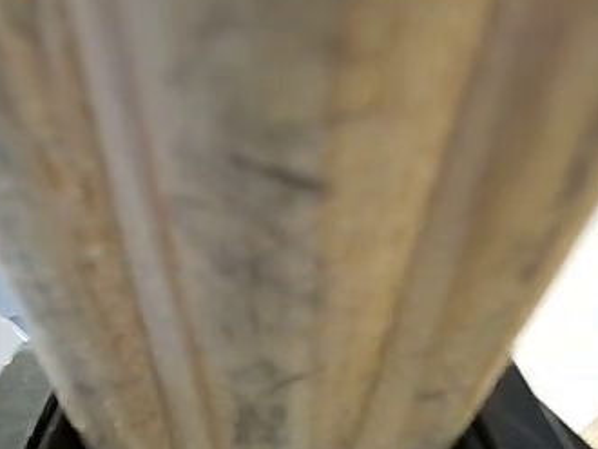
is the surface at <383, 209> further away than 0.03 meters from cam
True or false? True
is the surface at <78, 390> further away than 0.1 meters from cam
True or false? False
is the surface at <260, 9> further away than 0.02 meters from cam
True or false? True
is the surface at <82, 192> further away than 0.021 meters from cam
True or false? True
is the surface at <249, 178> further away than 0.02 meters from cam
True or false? True
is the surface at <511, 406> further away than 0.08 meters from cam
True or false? False
